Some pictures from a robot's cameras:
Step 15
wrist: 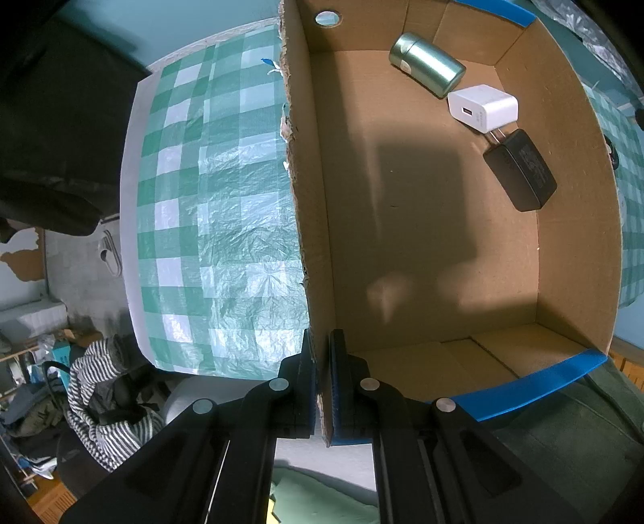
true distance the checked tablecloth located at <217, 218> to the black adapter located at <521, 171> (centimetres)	27
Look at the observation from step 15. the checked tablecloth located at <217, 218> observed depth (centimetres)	21
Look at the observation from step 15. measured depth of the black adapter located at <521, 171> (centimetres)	14
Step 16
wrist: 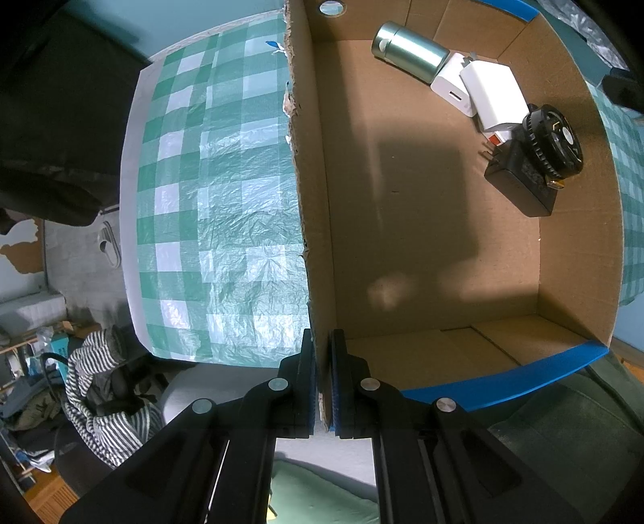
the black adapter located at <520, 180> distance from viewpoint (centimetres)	14
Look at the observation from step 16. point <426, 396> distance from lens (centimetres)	11
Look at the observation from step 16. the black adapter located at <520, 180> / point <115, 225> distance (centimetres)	155
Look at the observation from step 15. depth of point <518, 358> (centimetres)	14
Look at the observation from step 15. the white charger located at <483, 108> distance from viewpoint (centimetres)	13
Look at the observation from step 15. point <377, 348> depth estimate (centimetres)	21
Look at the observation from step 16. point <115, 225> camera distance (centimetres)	99
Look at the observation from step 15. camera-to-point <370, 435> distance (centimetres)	7
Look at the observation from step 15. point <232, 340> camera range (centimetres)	22
